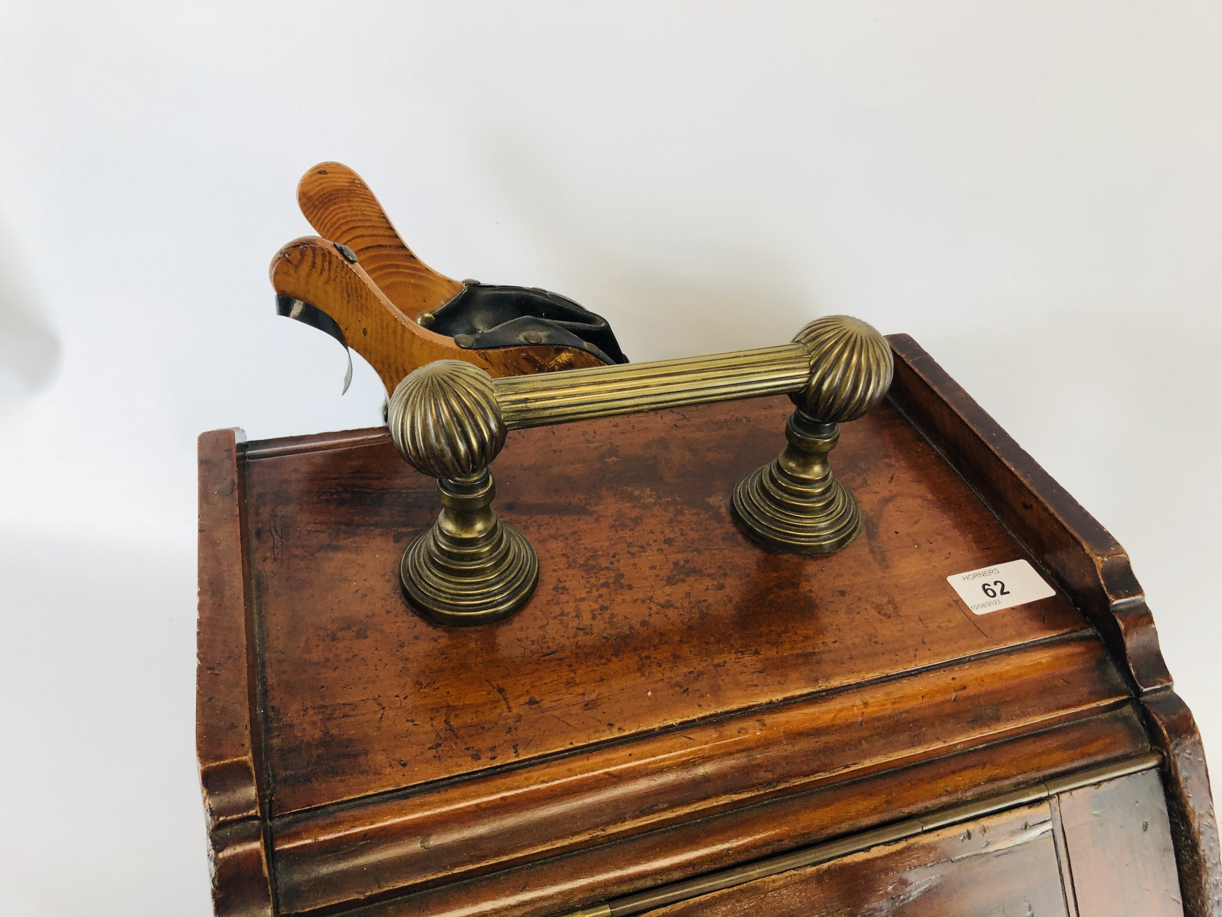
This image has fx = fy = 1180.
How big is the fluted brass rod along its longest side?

11.3 cm.

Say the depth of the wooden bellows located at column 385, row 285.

55.5 cm.

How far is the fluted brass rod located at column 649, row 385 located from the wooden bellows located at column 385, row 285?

18.5 cm.

